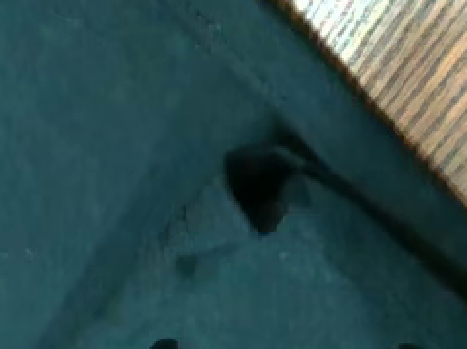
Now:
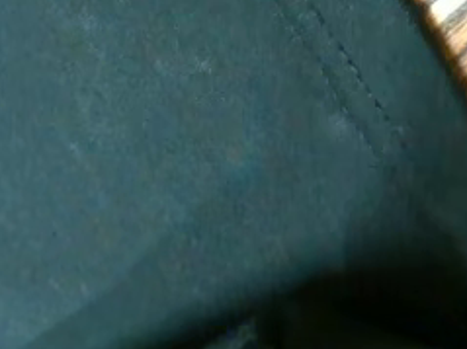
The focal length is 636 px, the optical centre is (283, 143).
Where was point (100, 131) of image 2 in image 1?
[4, 93]
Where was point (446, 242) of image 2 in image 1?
[279, 99]
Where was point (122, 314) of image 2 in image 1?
[61, 266]
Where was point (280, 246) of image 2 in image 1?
[162, 150]
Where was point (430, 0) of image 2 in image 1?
out of view
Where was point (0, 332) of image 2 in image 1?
out of view
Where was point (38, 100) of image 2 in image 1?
out of view
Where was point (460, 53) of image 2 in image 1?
out of view
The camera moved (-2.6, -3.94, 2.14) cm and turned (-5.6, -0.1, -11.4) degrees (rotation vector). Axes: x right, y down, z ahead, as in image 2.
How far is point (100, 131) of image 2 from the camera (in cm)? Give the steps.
In image 1: (4, 93)
Lens distortion: small
Without the rotation = (4, 93) rotated by (5.6, 0.1, 11.4) degrees = (22, -25)
Parallax in y = -25 - 131 = -156 px
Pixels from centre = -25 - 143 = -168 px
Depth = (focal length * move down - pixels from centre * move ahead) / parallax = (636 * (-3.94) - (-168) * 2.14) / (-156) = (-2505.84 - (-359.52)) / (-156) = -2146.32 / (-156) = 13.8 cm
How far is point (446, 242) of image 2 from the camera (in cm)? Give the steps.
In image 1: (279, 99)
Lens distortion: small
Without the rotation = (279, 99) rotated by (5.6, 0.1, 11.4) degrees = (295, 37)
Parallax in y = 37 - 242 = -205 px
Pixels from centre = 37 - 143 = -106 px
Depth = (focal length * move down - pixels from centre * move ahead) / parallax = (636 * (-3.94) - (-106) * 2.14) / (-205) = (-2505.84 - (-226.84)) / (-205) = -2279 / (-205) = 11.1 cm
